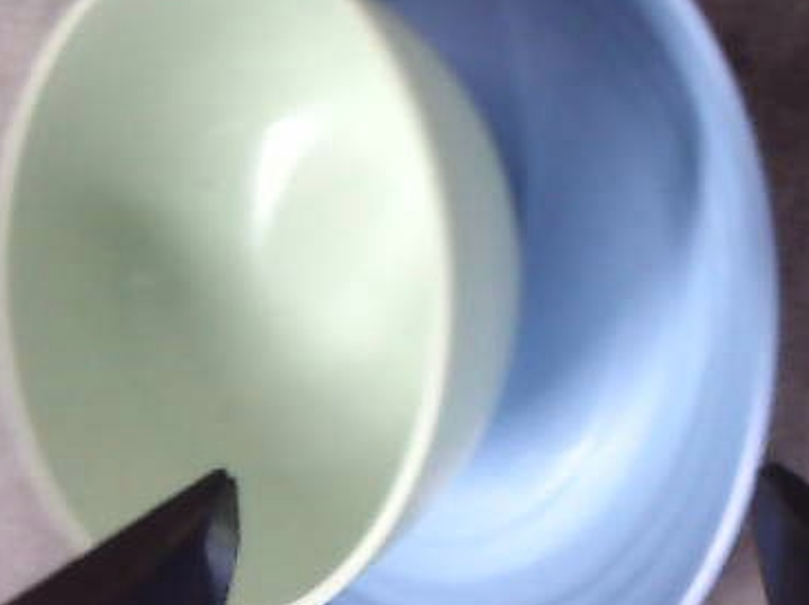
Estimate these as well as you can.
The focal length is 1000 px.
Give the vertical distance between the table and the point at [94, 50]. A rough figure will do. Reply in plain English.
Measured up from the table, the point at [94, 50] is at 5 cm.
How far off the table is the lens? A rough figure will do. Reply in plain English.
The lens's height over the table is 19 cm.
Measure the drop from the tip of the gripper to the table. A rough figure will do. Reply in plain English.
The fingertips are 9 cm off the table.
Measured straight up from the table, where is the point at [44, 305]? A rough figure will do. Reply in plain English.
Measured up from the table, the point at [44, 305] is at 5 cm.
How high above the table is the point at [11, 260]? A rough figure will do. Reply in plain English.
The point at [11, 260] is 6 cm above the table.
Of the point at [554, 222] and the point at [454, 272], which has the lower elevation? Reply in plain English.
Of the point at [554, 222] and the point at [454, 272], the point at [554, 222] is lower.
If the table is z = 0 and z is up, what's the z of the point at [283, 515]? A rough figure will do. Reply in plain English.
Measured up from the table, the point at [283, 515] is at 3 cm.
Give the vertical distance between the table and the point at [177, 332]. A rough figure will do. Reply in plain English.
Measured up from the table, the point at [177, 332] is at 2 cm.
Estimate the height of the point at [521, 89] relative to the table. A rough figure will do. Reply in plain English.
Measured up from the table, the point at [521, 89] is at 0 cm.
